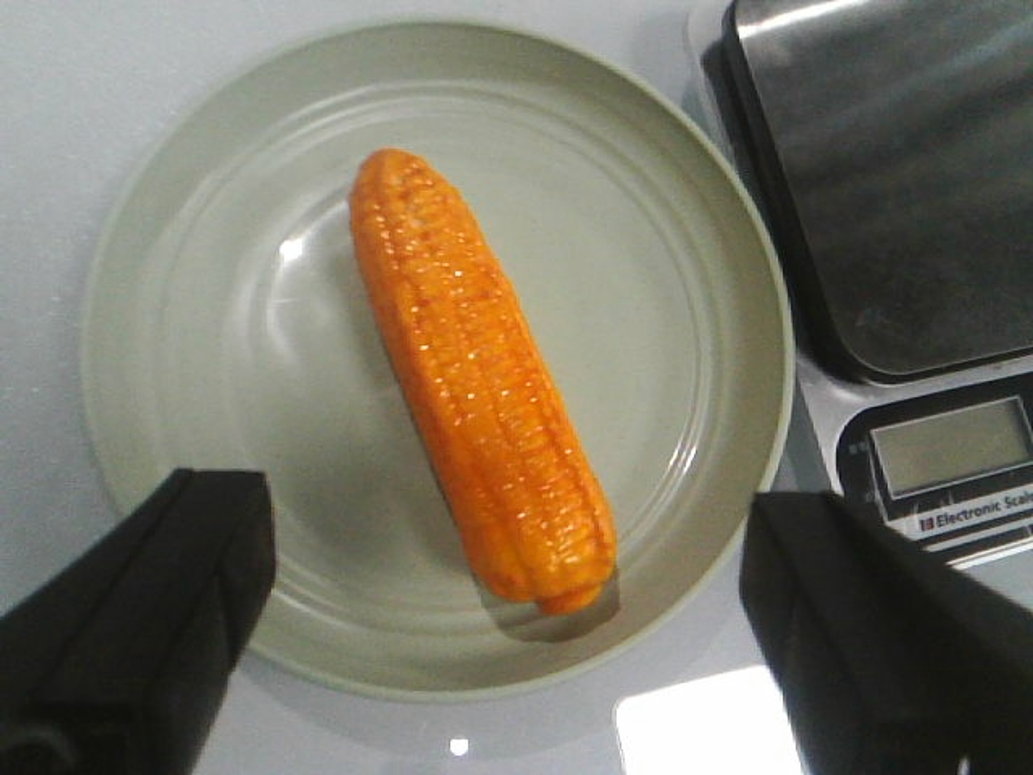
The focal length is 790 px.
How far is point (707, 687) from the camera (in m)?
0.236
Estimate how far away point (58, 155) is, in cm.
24.5
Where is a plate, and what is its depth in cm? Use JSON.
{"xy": [234, 354], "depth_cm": 22.7}
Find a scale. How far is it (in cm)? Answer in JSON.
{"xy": [877, 117], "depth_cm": 25.6}
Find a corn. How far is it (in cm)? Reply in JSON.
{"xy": [522, 491], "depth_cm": 19.2}
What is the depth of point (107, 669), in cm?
7.0
